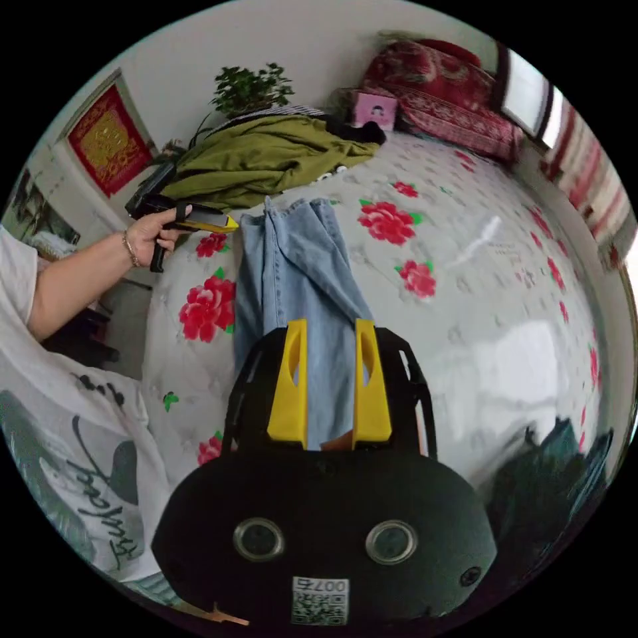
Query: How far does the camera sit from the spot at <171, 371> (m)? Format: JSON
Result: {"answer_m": 0.280}
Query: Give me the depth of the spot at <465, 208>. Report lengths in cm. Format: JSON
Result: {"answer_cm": 41.0}
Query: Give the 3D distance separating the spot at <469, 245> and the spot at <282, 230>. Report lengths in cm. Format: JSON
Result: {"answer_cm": 45.7}
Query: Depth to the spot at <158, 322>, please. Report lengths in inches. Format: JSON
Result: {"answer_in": 12.3}
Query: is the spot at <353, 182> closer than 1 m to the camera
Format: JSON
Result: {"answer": true}
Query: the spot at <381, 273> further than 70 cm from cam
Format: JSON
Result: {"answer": false}
